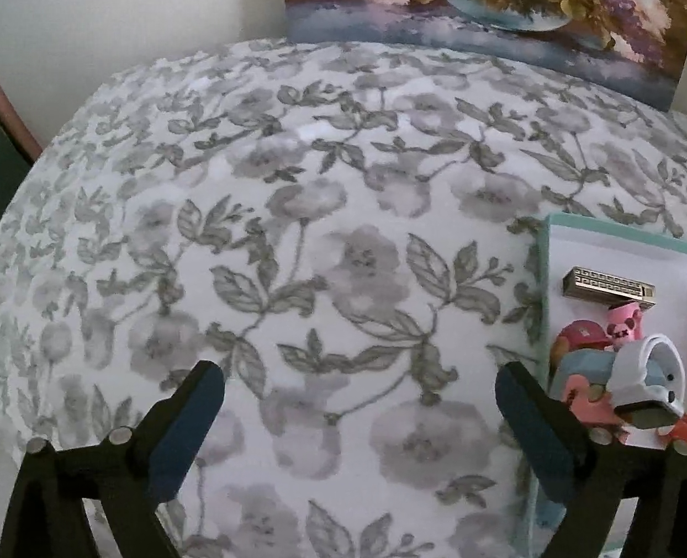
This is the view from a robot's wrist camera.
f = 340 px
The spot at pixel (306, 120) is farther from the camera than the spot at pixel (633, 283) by 14.3 cm.
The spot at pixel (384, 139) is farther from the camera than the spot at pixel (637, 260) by 9.0 cm.
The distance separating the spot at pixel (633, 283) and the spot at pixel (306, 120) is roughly 33.2 cm.
